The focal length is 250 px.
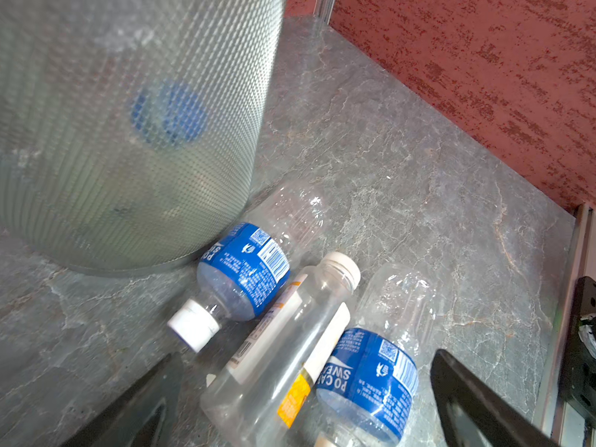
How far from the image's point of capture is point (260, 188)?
1.015 ft

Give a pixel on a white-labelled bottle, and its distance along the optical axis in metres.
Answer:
(288, 348), 0.172 metres

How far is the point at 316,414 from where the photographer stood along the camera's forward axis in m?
0.204

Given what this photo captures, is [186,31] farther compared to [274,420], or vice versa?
[274,420]

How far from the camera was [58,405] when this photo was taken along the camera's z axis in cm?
17.5

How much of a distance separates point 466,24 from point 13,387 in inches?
30.26

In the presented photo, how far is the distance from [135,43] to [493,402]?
0.506 ft

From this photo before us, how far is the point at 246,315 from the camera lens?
19.5 cm

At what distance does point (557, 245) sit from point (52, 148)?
594 millimetres

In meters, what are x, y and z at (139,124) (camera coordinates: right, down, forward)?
(-0.070, -0.041, 0.114)

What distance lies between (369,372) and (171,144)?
178 millimetres

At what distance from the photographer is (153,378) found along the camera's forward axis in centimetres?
8.0

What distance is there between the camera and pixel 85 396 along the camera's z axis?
0.589 feet

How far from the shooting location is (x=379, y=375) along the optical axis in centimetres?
16.8

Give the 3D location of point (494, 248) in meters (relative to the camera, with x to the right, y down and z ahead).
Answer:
(0.284, 0.033, 0.352)

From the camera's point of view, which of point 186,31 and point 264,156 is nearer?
point 186,31

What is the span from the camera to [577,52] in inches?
15.67

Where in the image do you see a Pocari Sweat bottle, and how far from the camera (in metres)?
(246, 270), 0.186 metres
